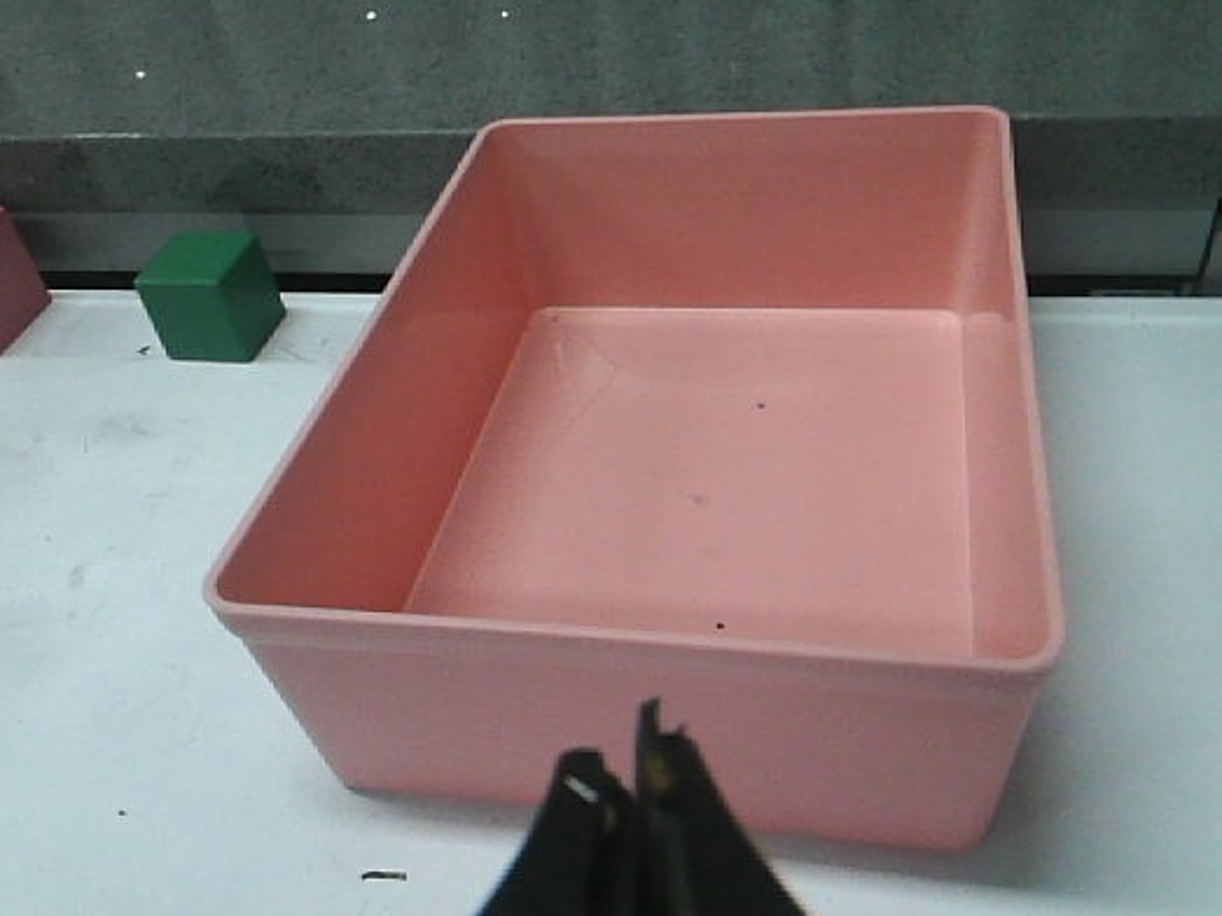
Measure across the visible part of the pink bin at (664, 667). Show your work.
Real size ≈ 23.7 cm
Edges: (274, 479), (1045, 479)
Apparent size = 1045 - 274 = 771 px
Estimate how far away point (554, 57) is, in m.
0.62
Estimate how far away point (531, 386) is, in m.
0.56
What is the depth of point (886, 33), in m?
0.59
